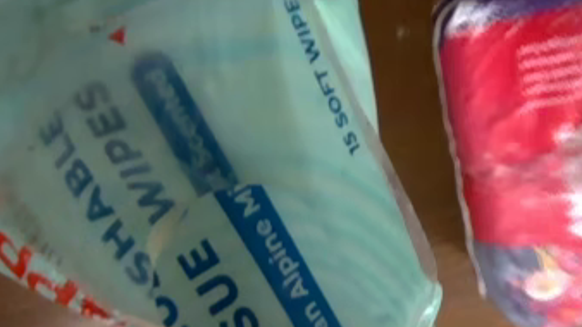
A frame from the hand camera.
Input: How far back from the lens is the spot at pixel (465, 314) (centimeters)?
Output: About 25.1 centimeters
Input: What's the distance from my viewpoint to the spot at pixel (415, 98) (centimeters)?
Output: About 22.3 centimeters
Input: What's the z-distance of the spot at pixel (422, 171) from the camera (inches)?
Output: About 9.1 inches
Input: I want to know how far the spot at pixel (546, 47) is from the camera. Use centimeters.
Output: About 16.6 centimeters
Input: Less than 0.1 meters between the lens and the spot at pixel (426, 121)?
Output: No
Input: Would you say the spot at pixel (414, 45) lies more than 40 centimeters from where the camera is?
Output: No
